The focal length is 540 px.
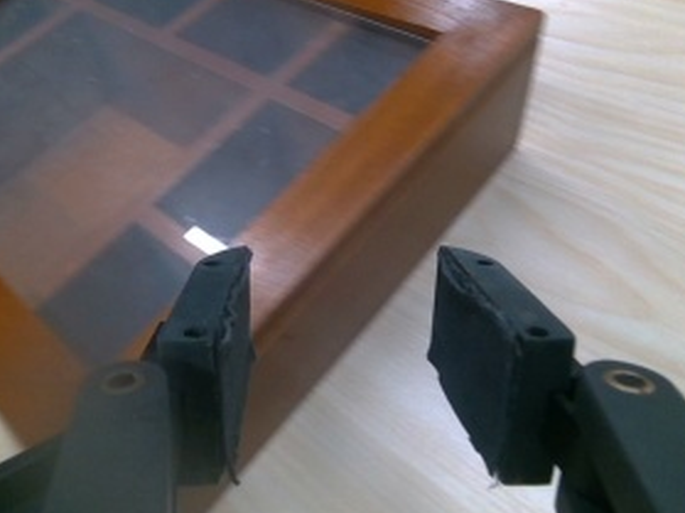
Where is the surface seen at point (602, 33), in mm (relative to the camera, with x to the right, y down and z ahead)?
(124, -107, 266)

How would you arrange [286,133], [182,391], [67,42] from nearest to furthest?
[182,391] < [286,133] < [67,42]

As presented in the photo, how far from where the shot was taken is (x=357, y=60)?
0.19 meters

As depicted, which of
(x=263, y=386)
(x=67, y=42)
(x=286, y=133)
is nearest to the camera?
(x=263, y=386)

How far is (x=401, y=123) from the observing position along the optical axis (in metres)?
0.17

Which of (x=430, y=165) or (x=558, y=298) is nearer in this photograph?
(x=430, y=165)

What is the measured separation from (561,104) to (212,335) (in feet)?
0.73

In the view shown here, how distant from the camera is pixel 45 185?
7.01 inches

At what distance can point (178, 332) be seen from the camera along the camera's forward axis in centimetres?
7.1

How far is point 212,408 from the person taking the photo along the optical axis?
72 mm

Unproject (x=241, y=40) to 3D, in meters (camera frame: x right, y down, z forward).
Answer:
(-0.040, -0.087, 0.211)

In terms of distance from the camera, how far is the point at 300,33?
0.683 feet

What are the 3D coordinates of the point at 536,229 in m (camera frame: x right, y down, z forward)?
(0.074, -0.010, 0.210)

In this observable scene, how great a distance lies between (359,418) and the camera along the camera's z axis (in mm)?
178

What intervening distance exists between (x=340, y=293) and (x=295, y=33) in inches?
4.35

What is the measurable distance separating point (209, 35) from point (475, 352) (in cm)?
18.4

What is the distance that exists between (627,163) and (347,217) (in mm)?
136

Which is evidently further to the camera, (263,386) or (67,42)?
(67,42)

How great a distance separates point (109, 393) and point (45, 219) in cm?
13.1

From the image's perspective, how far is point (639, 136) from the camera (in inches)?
9.05

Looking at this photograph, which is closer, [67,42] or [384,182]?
[384,182]

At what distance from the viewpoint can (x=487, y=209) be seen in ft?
0.71

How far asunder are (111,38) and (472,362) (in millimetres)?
215
